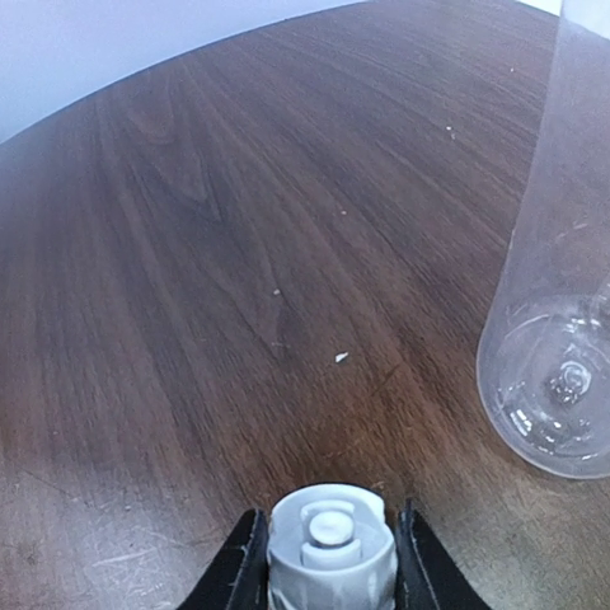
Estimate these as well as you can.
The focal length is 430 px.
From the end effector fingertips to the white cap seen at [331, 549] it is 0.4 in.
